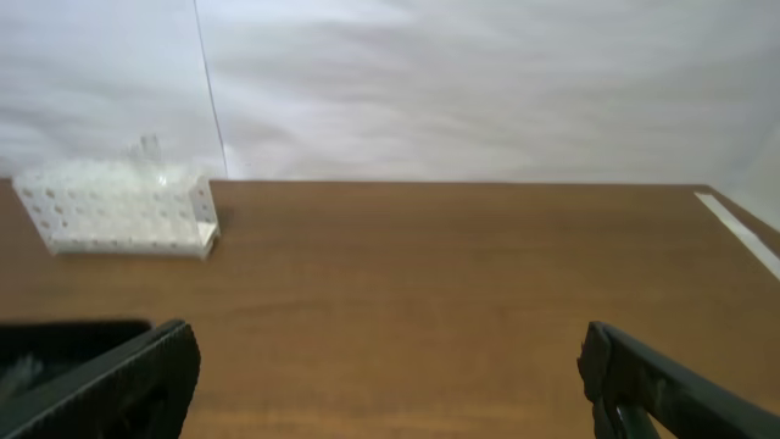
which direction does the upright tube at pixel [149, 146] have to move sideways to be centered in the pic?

Right

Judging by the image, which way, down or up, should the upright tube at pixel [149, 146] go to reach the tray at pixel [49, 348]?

Down

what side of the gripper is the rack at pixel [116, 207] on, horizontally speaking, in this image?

Left

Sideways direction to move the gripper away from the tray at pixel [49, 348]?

Right

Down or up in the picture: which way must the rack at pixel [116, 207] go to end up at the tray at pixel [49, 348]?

Down

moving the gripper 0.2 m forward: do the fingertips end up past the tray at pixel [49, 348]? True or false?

True

